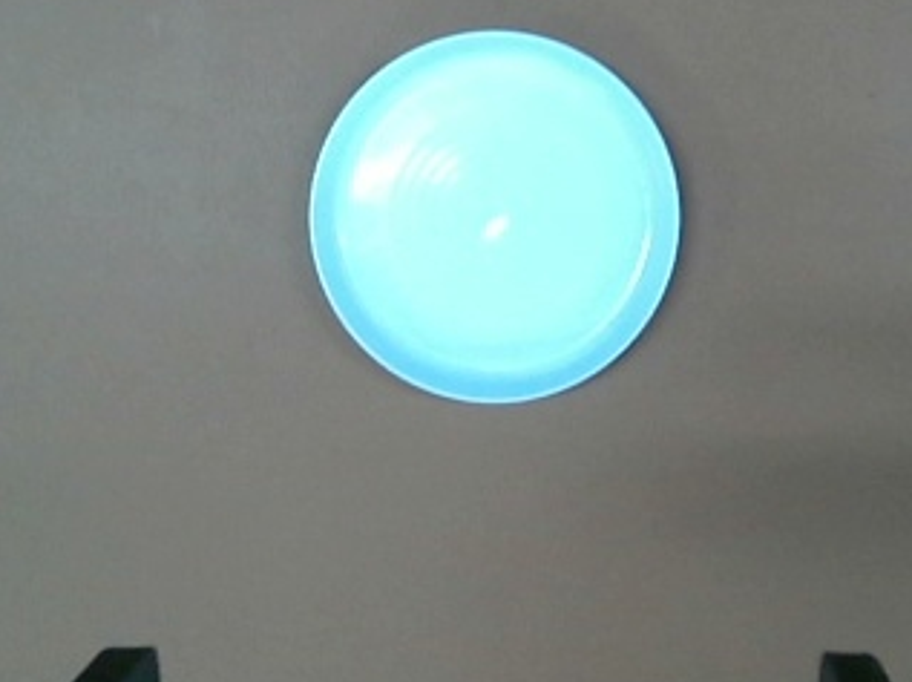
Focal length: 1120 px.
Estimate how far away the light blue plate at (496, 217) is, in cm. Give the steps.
True size: about 18.5 cm
Edge pixels: (496, 33), (496, 401)
Size in pixels = 401 - 33 = 368 px
Distance from the camera = focal length * true size / size in pixels = 1120 * 18.5 / 368 = 56.3 cm
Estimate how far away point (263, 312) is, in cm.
58.0
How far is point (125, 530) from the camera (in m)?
0.587
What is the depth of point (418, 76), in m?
0.558
